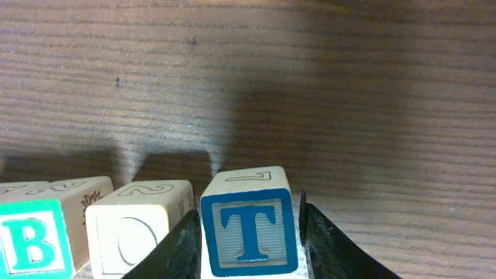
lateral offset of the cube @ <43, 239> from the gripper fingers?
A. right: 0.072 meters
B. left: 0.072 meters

B. left: 0.072 meters

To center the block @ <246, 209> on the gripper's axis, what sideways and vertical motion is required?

Right: 0.001 meters, up: 0.016 meters.

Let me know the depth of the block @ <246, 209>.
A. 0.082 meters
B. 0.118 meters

A. 0.082 meters

